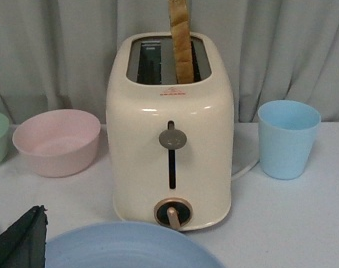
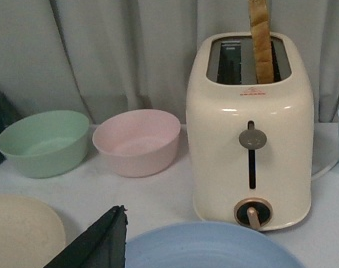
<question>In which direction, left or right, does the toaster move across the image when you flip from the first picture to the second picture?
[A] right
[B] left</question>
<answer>[A] right</answer>
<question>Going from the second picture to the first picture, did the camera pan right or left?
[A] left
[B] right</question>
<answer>[B] right</answer>
